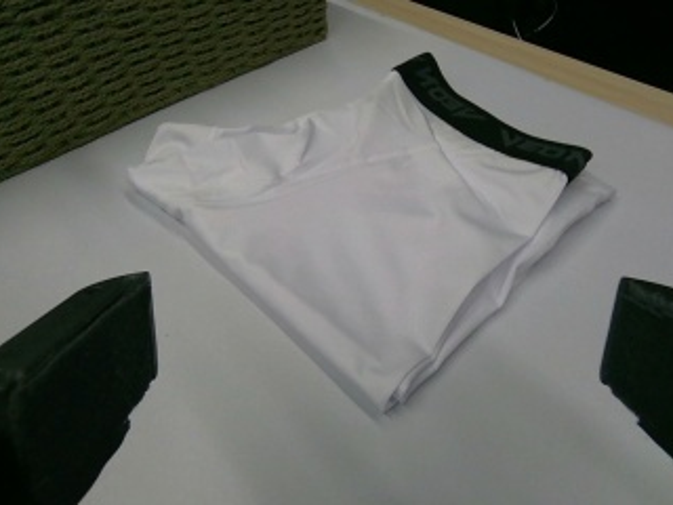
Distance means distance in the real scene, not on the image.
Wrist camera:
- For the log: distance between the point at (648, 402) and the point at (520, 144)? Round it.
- About 26 cm.
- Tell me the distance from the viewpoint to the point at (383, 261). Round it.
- I'd say 25 cm.
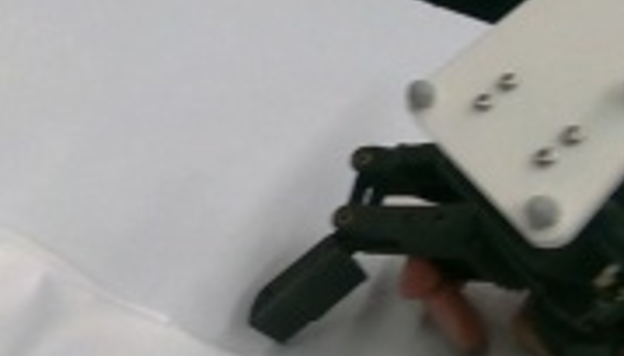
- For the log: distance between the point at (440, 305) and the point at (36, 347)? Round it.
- About 14 cm.
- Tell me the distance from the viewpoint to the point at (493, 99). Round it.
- I'd say 18 cm.
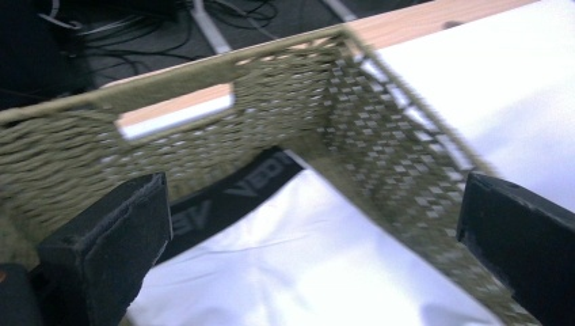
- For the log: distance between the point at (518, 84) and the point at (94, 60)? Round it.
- About 154 cm.
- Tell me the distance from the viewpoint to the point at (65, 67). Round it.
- I'd say 109 cm.
